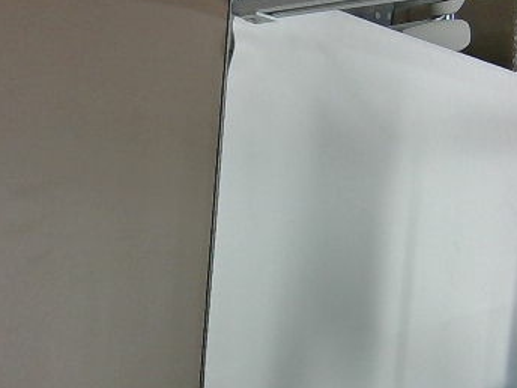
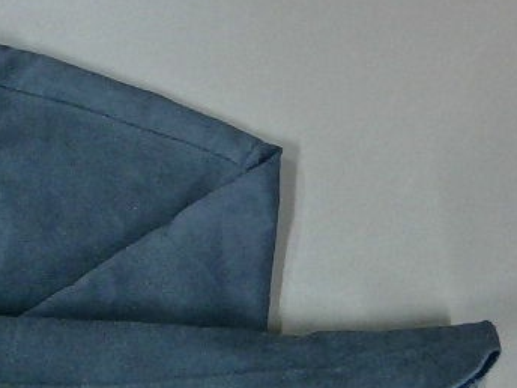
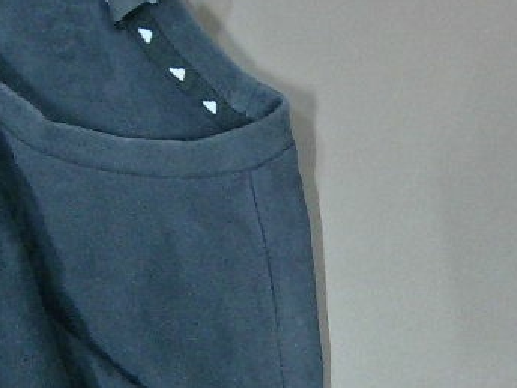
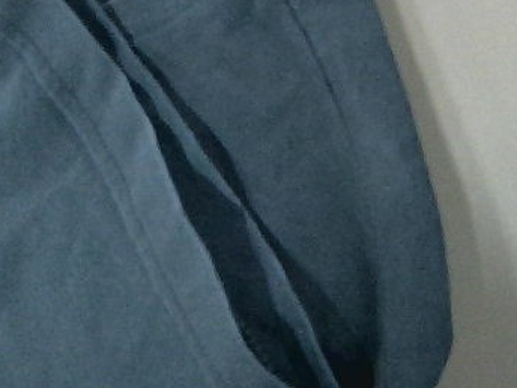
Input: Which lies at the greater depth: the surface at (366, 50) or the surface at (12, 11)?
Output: The surface at (12, 11), it's more distant.
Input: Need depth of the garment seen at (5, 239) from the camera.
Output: Around 21.0 cm.
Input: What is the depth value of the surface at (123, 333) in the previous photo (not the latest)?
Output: It's roughly 26.9 cm from the lens.
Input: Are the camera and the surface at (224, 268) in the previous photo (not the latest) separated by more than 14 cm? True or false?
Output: true
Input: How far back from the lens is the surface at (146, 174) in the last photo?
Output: Looks like 18.6 cm.
